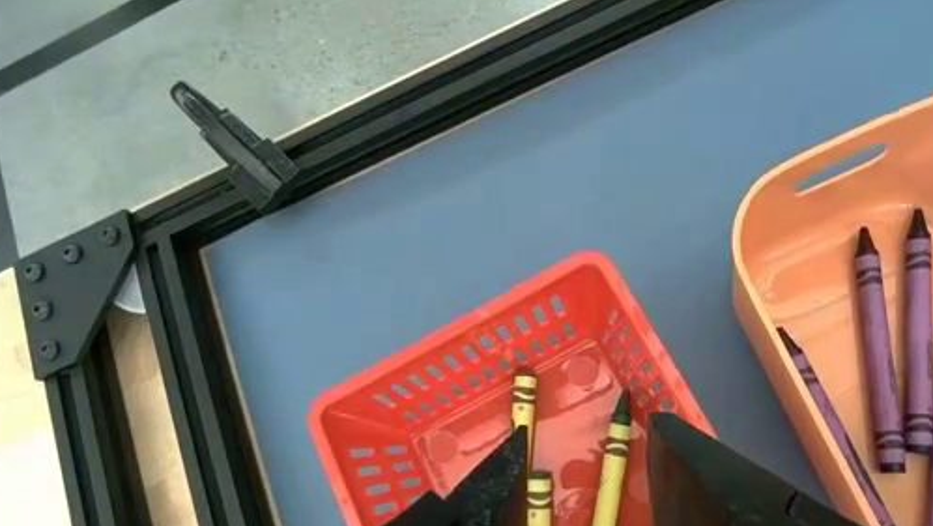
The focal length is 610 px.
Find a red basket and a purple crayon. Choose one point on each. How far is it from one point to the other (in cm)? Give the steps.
Red basket: at (408, 423), depth ≈ 23.9 cm
Purple crayon: at (870, 281), depth ≈ 22.6 cm
Offset across the image ≈ 18.4 cm
Depth offset = 23.9 - 22.6 = 1.3 cm
Total distance = √(offset across the image² + depth offset²) = √(18.4² + 1.3²) = 18.4 cm
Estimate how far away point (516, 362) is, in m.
0.239
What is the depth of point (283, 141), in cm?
27.5
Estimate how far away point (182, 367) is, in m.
0.263
